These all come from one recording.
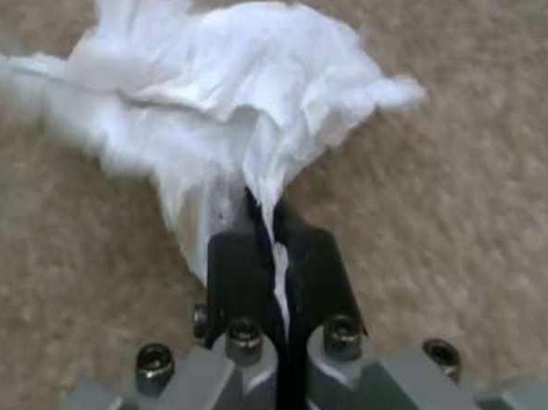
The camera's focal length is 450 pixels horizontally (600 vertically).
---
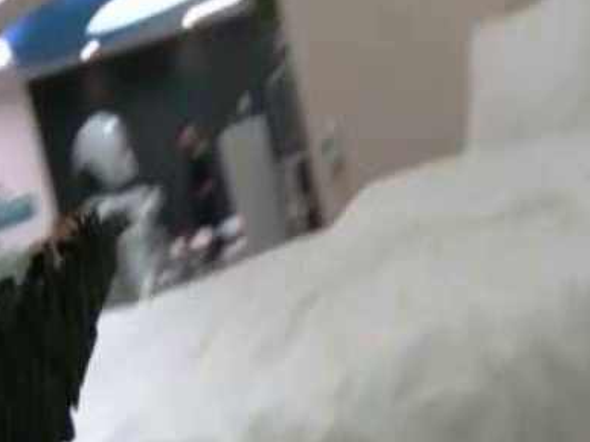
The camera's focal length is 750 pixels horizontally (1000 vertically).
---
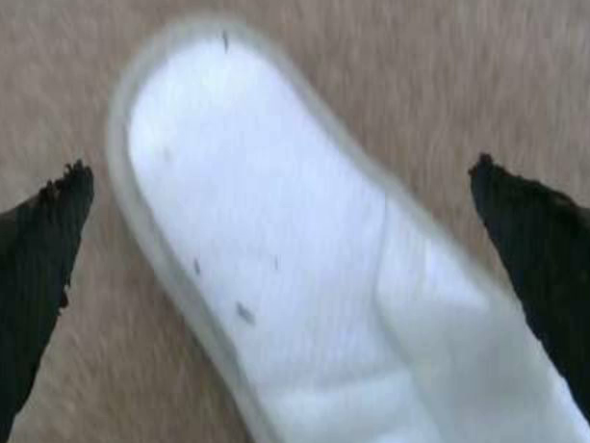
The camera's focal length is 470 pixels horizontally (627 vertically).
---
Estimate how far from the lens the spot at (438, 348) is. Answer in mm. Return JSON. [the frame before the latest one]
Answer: {"result_mm": 704}
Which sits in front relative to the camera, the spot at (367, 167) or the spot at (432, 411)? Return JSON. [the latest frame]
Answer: {"result": "spot at (432, 411)"}
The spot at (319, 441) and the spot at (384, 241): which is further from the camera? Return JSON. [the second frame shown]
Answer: {"result": "spot at (384, 241)"}
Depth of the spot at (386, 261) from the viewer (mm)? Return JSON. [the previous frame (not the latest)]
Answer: {"result_mm": 1173}
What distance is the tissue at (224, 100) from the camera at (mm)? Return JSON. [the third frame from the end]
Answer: {"result_mm": 138}
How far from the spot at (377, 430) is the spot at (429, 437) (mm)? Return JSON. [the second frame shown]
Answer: {"result_mm": 48}
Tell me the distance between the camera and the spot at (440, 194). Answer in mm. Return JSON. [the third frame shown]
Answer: {"result_mm": 208}
